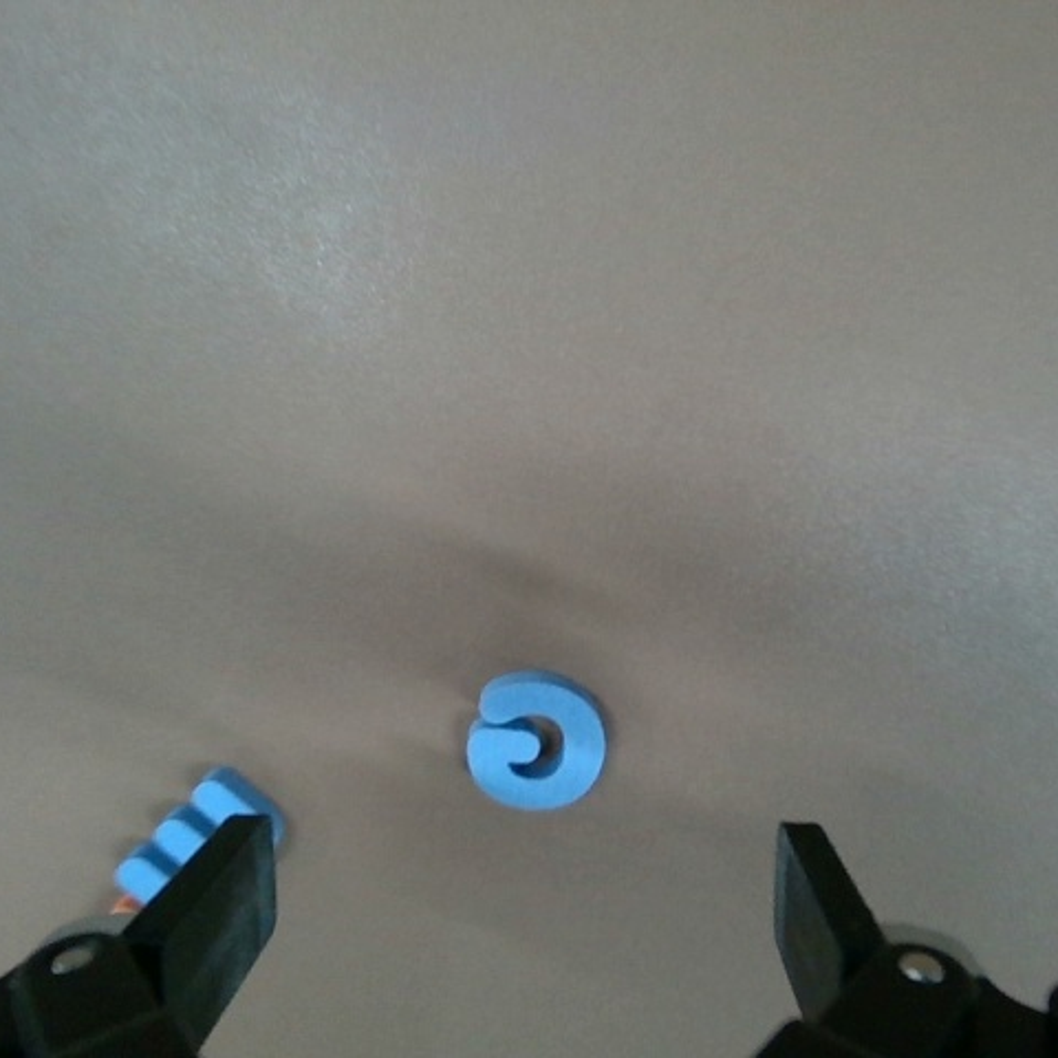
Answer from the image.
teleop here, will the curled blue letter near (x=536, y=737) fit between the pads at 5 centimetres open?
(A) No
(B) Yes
B
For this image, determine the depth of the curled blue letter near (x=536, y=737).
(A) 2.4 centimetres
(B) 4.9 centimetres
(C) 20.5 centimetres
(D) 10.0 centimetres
C
